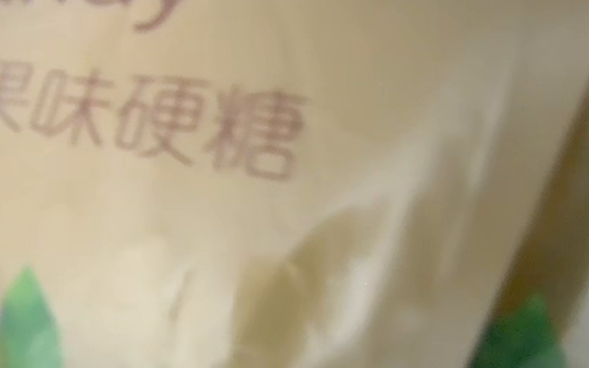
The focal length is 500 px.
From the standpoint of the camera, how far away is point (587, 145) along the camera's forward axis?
64mm

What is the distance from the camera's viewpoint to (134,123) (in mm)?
56

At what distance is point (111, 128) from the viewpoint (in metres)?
0.055

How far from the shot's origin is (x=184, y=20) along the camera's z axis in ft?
0.184

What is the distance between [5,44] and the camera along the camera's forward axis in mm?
56
